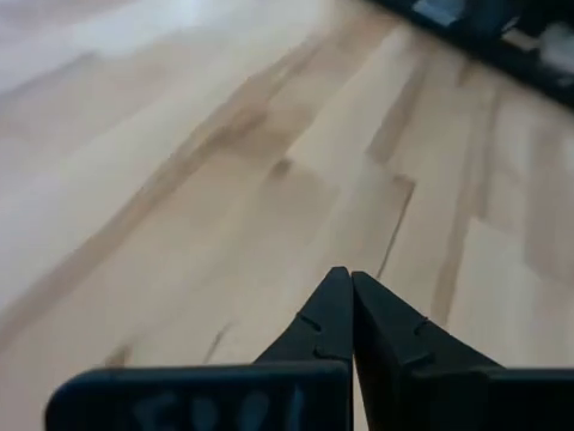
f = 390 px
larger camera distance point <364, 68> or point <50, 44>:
point <364, 68>
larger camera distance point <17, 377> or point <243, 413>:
point <17, 377>
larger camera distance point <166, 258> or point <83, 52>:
point <83, 52>
